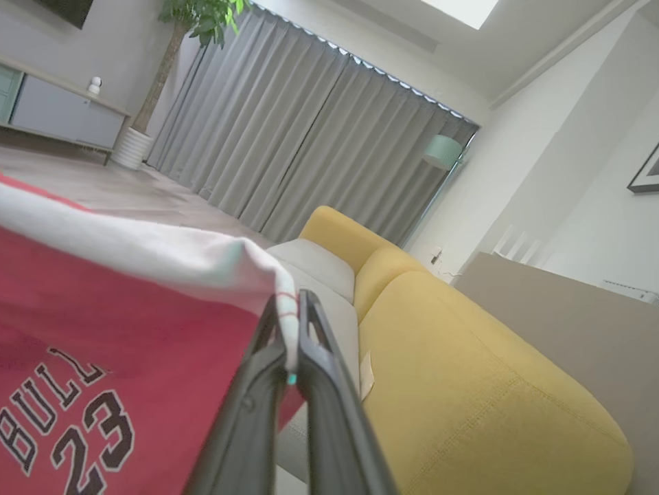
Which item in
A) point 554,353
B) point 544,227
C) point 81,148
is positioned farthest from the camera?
point 81,148

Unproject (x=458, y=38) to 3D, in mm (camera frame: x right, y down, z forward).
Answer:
(1065, -1728, 3049)

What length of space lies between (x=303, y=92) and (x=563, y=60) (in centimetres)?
225.8

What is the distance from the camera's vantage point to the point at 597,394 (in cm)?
72.2

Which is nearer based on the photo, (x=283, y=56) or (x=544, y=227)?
(x=544, y=227)

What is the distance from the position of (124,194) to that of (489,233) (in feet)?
7.93

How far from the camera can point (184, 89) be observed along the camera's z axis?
3751mm

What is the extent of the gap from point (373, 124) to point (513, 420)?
353.2 centimetres

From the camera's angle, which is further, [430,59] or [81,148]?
[430,59]

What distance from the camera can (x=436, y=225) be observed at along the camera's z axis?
2872mm

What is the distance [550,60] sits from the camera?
8.181 ft

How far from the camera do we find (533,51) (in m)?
2.74

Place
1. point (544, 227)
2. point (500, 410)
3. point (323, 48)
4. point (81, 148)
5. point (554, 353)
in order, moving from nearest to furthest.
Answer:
point (500, 410) → point (554, 353) → point (544, 227) → point (81, 148) → point (323, 48)

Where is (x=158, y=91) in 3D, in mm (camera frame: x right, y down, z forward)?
(-1591, -1464, 3096)

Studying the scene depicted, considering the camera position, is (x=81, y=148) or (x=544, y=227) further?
(x=81, y=148)

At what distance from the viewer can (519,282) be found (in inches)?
50.21

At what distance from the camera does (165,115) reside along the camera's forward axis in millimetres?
3694

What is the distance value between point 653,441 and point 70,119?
10.157 ft

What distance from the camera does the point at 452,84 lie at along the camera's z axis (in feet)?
11.61

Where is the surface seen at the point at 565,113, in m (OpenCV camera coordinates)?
(1.124, -0.637, 1.776)

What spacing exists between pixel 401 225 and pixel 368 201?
0.43 meters

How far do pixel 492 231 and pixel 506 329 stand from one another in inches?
41.99

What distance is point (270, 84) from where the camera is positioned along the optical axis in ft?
12.16
